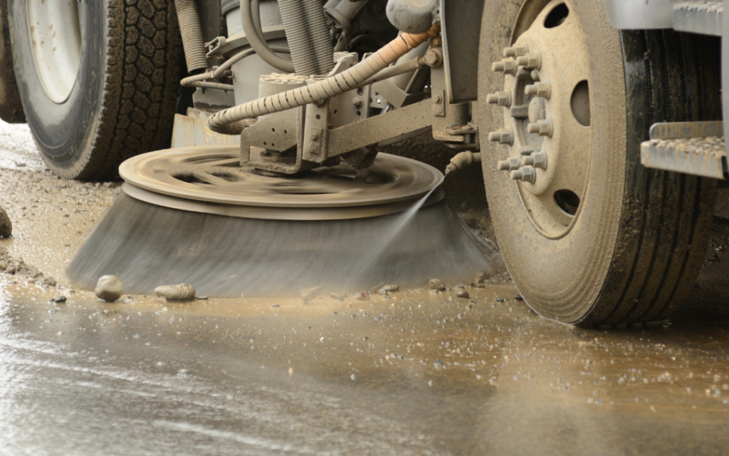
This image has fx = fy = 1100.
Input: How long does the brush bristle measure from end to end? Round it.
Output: About 1.0m
